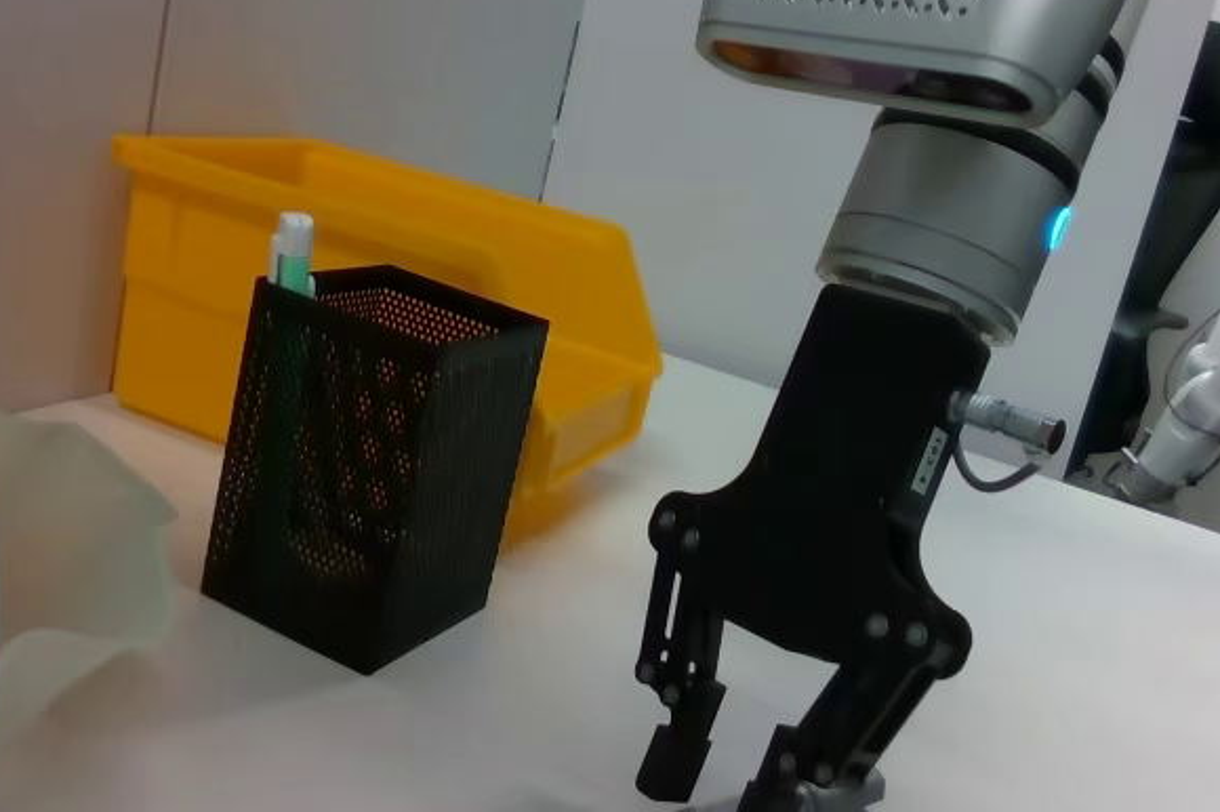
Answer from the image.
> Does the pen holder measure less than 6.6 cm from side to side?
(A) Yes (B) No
B
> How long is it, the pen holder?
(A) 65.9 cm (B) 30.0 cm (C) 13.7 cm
C
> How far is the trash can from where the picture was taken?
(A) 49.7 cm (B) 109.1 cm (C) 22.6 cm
A
